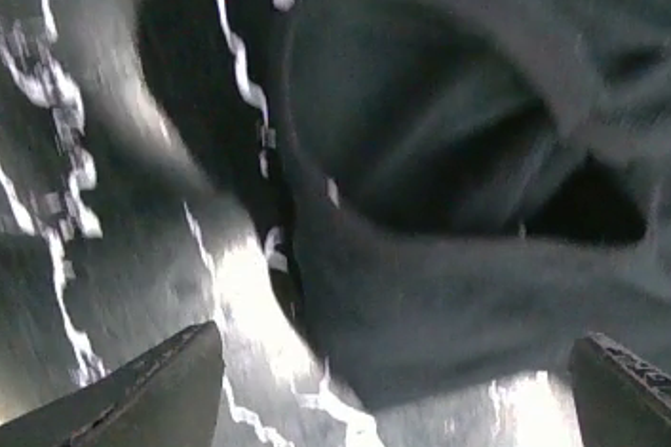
I need to center on the black fabric at (544,147). Shift left or right?
Answer: Looks like right.
The black fabric at (544,147): still ahead of the fingertips after they advance 4 centimeters in the direction they face? Reply YES or NO.
Answer: YES.
